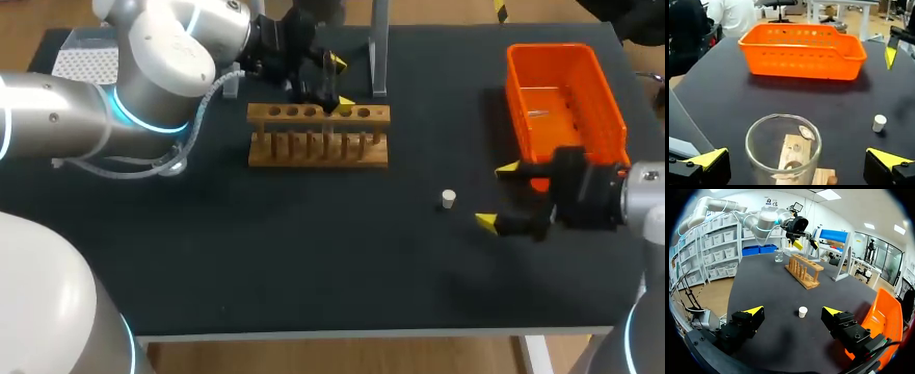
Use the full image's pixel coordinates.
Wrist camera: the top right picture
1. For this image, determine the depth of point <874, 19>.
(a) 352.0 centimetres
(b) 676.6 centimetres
(a)
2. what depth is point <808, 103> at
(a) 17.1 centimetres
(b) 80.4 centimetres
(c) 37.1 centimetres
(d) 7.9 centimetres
(c)
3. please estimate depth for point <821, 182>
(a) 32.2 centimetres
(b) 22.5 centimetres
(b)
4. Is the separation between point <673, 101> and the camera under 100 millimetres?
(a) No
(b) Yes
(a)
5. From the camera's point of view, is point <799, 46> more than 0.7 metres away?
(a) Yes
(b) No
(b)
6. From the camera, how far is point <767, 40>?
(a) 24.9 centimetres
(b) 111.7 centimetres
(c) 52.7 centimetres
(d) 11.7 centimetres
(c)
